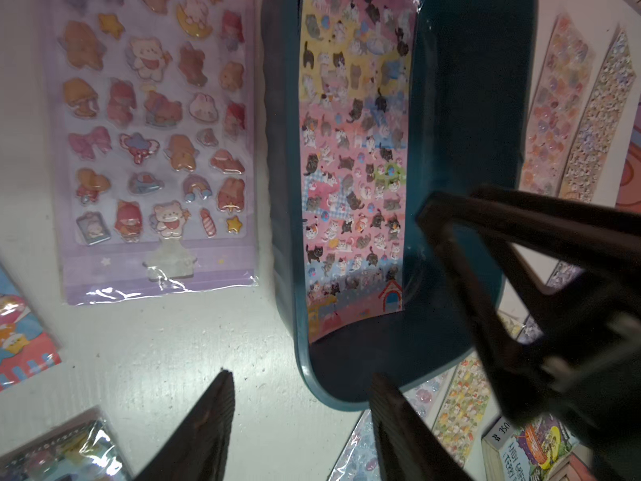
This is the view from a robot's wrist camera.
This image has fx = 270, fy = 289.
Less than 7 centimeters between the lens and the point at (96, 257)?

nope

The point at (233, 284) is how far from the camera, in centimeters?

It's about 16.6 centimeters away.

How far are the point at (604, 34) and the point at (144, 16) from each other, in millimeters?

I'd say 500 millimeters.

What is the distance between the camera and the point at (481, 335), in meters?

I'd estimate 0.111 meters.

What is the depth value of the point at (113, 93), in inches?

Roughly 4.8 inches.

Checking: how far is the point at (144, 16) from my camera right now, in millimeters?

It's about 122 millimeters away.

